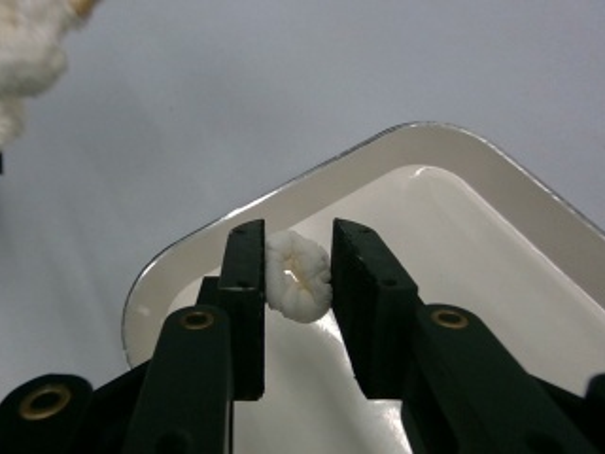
Measured from the camera, is pixel (467, 243) farther than pixel (295, 142)? (yes/no) no
For this image, determine the depth of the shallow white tray at (471, 201). A rough figure will do. Reply in plain English. I'd estimate 167 millimeters.
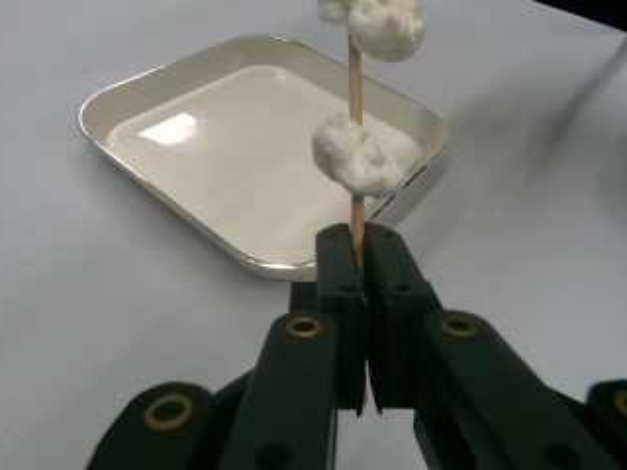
Measured from the camera, is pixel (16, 304) farther than pixel (486, 112)? (yes/no) no
For this image, determine the depth of pixel (604, 169). A rough figure will do. Reply in plain English. I'd estimate 265 millimeters.
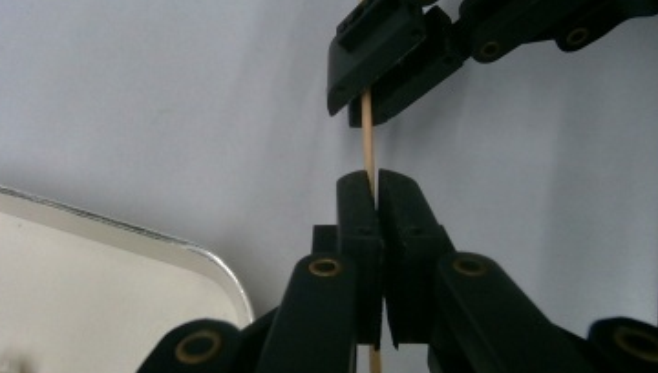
Measured from the camera, is the thin wooden stick at (366, 134) farther than pixel (503, 114)? (yes/no) no
For this image, determine the depth of pixel (596, 136). A rough figure will do. Reply in plain English. I'd estimate 147 millimeters.
